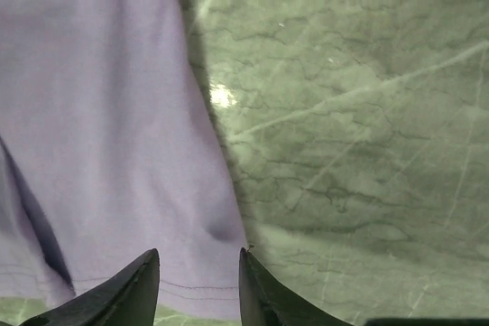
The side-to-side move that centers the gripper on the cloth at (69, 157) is 7 centimeters to the left.
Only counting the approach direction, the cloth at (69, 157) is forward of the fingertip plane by 6 centimeters.
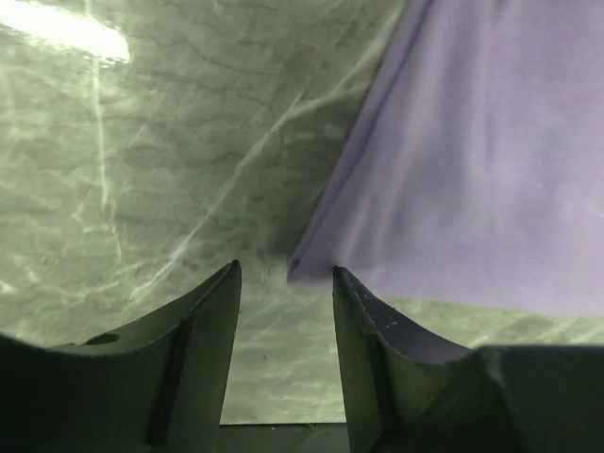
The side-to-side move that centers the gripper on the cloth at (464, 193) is 7 centimeters to the right.
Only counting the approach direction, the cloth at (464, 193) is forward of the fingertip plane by 3 centimeters.
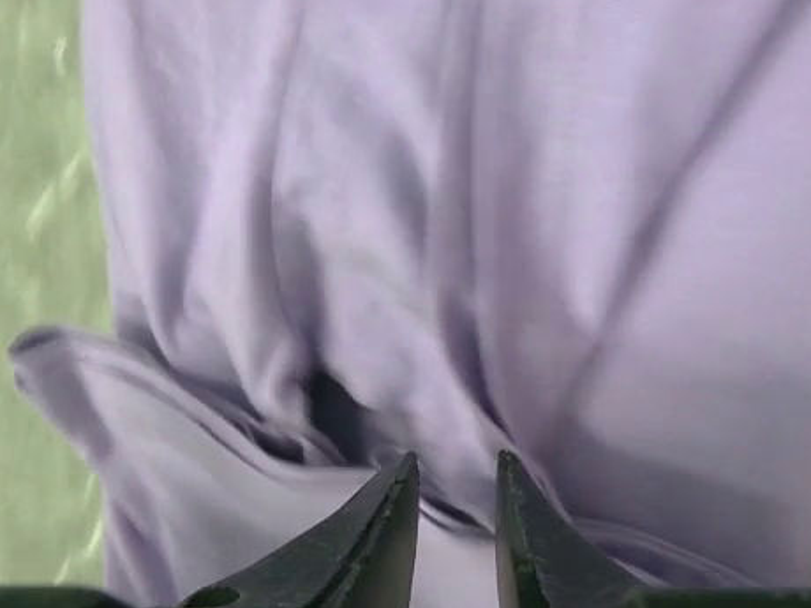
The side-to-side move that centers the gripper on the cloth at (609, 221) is 3 centimeters to the right.
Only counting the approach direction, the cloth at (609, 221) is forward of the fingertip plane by 4 centimeters.
